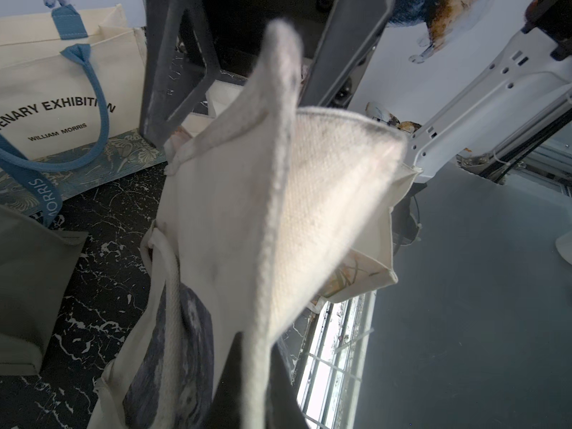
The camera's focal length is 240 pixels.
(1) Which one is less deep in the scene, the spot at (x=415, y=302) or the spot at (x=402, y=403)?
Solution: The spot at (x=402, y=403).
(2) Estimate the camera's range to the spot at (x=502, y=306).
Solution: Approx. 527 millimetres.
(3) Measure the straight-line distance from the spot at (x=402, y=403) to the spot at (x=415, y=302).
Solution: Approx. 160 millimetres.
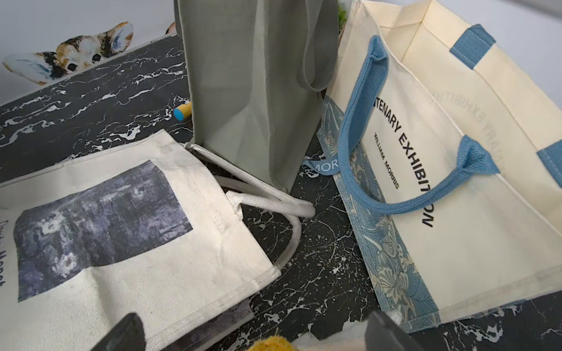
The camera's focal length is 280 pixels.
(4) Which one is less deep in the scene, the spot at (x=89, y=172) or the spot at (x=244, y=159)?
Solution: The spot at (x=89, y=172).
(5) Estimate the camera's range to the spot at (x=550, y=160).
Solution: Approx. 286 millimetres.
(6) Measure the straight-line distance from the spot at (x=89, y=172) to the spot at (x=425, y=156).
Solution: Approx. 408 millimetres.
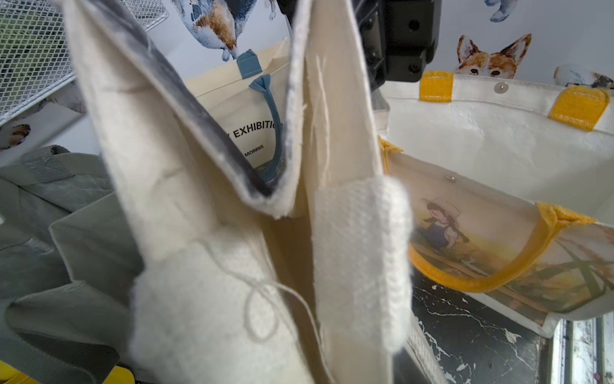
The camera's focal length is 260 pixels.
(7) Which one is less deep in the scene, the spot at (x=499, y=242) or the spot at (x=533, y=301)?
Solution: The spot at (x=499, y=242).
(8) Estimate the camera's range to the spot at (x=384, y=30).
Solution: Approx. 151 millimetres.
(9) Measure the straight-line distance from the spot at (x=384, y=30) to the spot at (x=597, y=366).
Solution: Approx. 449 millimetres.
